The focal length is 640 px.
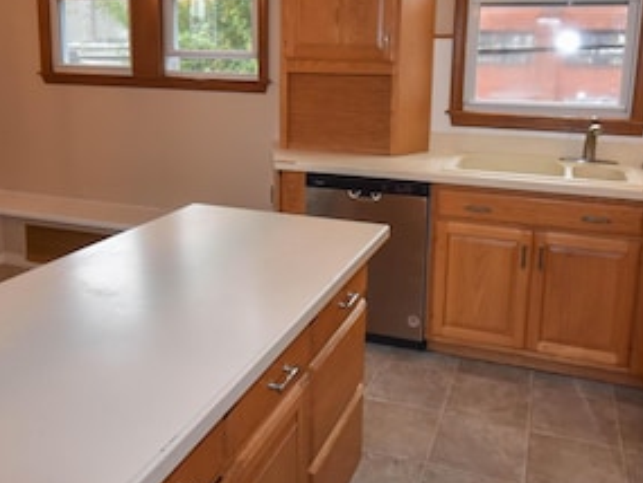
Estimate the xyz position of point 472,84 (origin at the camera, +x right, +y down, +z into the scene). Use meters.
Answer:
(0.82, -0.86, 3.41)

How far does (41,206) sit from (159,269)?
122 inches

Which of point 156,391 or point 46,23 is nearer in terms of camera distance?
point 156,391

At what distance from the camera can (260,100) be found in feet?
12.6

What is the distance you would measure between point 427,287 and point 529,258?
0.50 metres

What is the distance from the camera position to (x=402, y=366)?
315 cm

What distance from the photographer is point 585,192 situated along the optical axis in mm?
2749

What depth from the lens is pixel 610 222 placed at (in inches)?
109

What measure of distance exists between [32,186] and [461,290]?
10.6 feet

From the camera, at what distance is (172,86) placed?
13.2ft

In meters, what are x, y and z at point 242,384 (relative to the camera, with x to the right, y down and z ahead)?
(-0.14, 0.25, 1.18)

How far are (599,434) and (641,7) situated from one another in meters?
1.97

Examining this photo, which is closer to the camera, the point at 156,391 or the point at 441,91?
the point at 156,391

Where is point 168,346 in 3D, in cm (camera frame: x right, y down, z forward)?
(-29, 19, 127)

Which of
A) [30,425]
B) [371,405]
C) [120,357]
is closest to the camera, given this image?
[30,425]

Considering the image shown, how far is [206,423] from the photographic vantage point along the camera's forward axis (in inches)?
42.1

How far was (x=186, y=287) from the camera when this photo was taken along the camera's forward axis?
1.55 metres

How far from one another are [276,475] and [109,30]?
355 cm

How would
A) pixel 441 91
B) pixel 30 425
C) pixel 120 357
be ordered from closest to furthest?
1. pixel 30 425
2. pixel 120 357
3. pixel 441 91

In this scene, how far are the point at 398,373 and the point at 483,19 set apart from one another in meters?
1.87

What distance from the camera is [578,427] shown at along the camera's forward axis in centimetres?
270

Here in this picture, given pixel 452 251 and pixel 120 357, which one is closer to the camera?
pixel 120 357

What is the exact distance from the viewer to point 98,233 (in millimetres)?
4146
